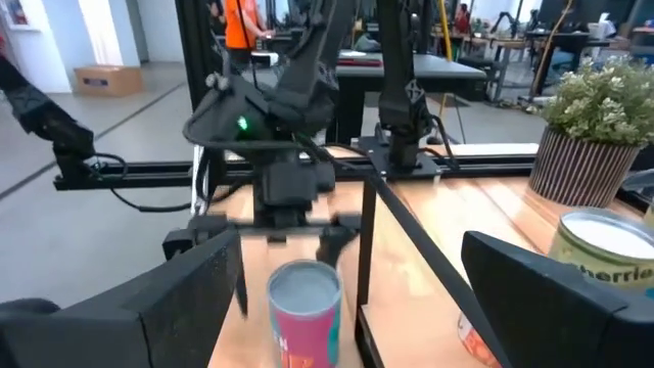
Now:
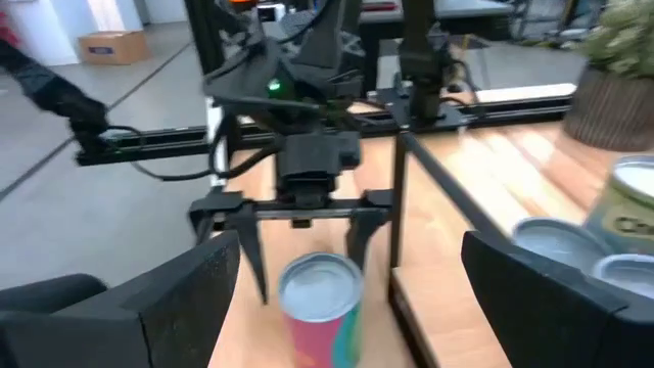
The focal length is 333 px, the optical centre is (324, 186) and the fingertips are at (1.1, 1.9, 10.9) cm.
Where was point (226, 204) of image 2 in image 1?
[210, 224]
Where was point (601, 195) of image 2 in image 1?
[552, 242]
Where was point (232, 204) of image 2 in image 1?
[216, 225]
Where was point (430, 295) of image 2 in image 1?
[396, 335]
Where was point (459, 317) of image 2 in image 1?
[423, 357]
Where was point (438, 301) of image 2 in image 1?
[404, 340]
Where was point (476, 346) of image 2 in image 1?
out of view
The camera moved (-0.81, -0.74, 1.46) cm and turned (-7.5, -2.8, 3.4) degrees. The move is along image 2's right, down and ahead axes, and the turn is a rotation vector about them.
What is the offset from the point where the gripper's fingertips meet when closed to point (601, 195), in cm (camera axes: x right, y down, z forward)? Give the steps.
In image 1: (552, 242)
Lens distortion: small
Corrected for the turn = (552, 242) rotated by (7.5, 2.8, -3.4) degrees = (576, 185)
Disparity in x = 576 - 601 = -25 px
Pixels from centre = 576 - 324 = 252 px
Depth = (focal length * move right - pixels from centre * move ahead) / disparity = (333 * (-0.81) - 252 * 1.46) / (-25) = (-269.73 - 367.92) / (-25) = -637.65 / (-25) = 25.5 cm
Right of the camera ≈ 21.5 cm
Down from the camera ≈ 0.7 cm
Offset = (right, down, depth) - fingertips = (21.5, 0.7, 25.5) - (1.1, 1.9, 10.9) = (20.4, -1.2, 14.6) cm
Is that point where the fingertips would close? no
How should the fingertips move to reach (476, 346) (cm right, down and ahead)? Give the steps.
In image 1: out of view, so can't triangulate
Depth ≈ 23.9 cm
Right of the camera ≈ 11.1 cm
Down from the camera ≈ 11.6 cm
Offset = (right, down, depth) - fingertips = (11.1, 11.6, 23.9) - (1.1, 1.9, 10.9) = (10.0, 9.7, 13.0) cm
Is that point where the fingertips would close? no
